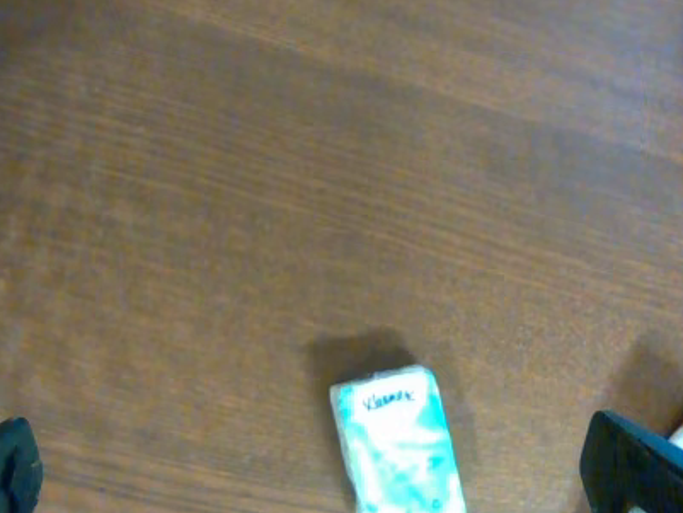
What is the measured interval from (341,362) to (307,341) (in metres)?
0.022

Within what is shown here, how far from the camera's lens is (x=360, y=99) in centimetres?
34.3

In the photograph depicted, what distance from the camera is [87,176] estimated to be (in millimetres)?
305

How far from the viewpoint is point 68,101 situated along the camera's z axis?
312 millimetres

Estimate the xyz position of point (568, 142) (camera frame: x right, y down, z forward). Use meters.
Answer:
(0.145, -0.073, 0.361)

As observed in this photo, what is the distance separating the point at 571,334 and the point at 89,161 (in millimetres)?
299

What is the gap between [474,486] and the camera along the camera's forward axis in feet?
1.013

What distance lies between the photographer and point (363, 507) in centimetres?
27.3

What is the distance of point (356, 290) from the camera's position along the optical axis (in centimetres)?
31.9

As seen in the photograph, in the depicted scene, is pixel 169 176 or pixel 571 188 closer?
pixel 169 176

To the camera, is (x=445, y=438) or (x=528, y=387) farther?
(x=528, y=387)

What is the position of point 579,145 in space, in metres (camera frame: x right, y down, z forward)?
(0.153, -0.072, 0.362)

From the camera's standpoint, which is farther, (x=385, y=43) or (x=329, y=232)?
(x=385, y=43)

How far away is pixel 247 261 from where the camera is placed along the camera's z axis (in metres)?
0.312

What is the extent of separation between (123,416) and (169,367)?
0.034m

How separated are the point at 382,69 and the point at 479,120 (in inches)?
2.74

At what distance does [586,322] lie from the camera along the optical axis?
0.339 m

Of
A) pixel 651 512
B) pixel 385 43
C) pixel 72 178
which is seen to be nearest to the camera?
pixel 651 512

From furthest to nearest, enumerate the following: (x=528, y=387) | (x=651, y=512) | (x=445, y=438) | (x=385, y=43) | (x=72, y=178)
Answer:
(x=385, y=43), (x=528, y=387), (x=72, y=178), (x=445, y=438), (x=651, y=512)

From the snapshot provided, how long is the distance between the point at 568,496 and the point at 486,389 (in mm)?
74

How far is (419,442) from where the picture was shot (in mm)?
280

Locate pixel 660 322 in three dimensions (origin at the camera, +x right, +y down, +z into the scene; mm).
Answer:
(195, 41, 347)

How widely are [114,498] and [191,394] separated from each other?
6.3 centimetres
